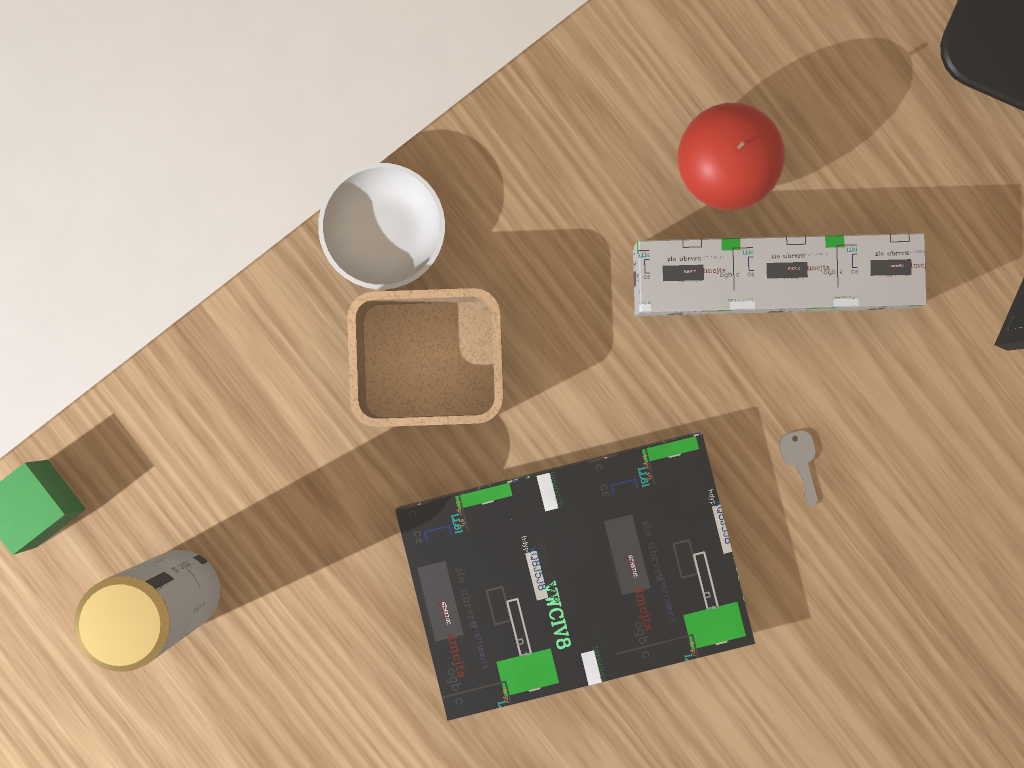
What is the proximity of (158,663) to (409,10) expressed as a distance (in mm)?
1068

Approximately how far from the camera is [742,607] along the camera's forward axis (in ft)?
2.710

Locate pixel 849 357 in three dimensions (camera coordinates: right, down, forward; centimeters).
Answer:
(22.2, -1.7, 85.2)

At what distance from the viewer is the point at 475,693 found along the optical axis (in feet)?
2.708

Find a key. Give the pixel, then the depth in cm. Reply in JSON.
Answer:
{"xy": [800, 459], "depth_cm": 84.8}

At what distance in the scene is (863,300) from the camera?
2.667ft

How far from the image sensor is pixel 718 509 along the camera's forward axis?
2.713 ft

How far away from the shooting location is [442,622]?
0.826 m

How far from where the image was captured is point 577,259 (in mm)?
852

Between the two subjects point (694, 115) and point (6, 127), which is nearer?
point (694, 115)

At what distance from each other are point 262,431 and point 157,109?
957 millimetres

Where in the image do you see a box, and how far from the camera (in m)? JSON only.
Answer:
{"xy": [779, 274], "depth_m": 0.813}

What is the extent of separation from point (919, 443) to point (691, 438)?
155 millimetres

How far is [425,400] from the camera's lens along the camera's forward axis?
2.783ft

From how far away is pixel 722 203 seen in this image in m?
0.812

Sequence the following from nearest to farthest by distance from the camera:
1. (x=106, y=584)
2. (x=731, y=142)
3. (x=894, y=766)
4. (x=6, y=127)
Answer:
(x=106, y=584)
(x=731, y=142)
(x=894, y=766)
(x=6, y=127)

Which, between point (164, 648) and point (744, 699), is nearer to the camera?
point (164, 648)

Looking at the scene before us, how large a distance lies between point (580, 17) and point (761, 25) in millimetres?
119

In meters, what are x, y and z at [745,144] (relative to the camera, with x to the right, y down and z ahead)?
(0.142, -0.146, 0.791)
